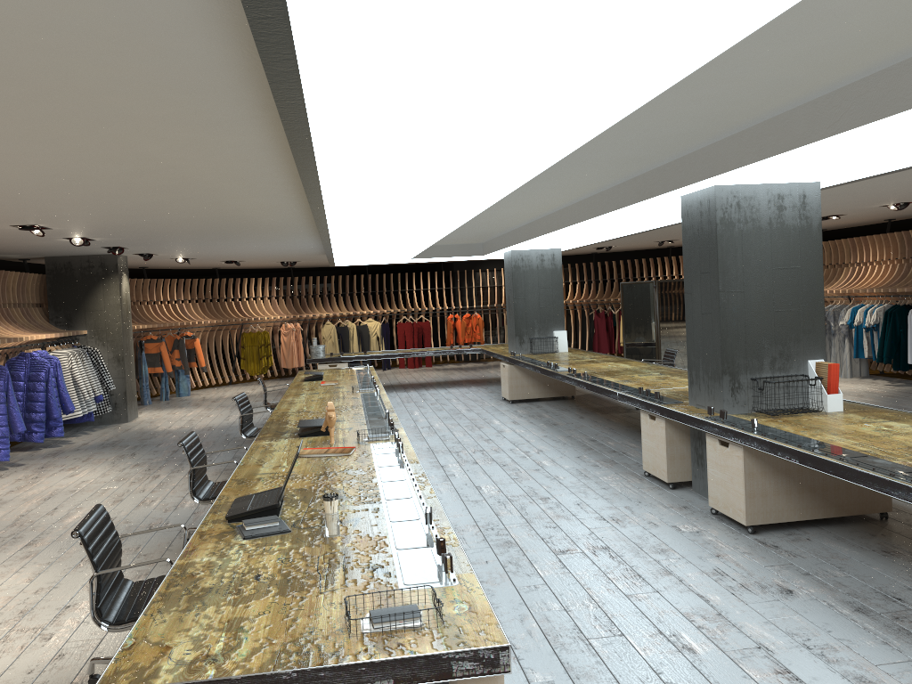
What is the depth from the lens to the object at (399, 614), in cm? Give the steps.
Opposite edges: (344, 614), (442, 605)
Real size parallel to the image plane ≈ 31.1 cm
Apparent size = √((442 - 344)² + (614 - 605)²) = 98 px
Focal length ≈ 790 px
Depth = focal length · real size / apparent size = 790 · 31.1 / 98 = 250.7 cm
